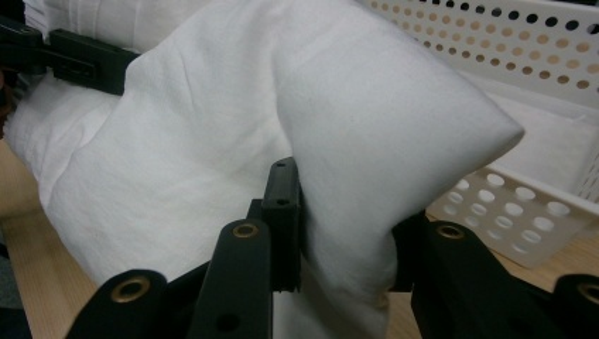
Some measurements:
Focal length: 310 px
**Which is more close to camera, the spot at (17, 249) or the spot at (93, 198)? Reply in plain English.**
The spot at (93, 198), by the look of it.

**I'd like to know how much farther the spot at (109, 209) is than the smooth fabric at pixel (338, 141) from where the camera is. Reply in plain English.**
Close to 0.059 metres.

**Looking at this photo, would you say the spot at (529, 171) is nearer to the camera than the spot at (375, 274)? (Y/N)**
N

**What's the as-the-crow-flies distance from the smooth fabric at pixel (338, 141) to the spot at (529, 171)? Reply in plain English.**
Just about 0.244 metres.

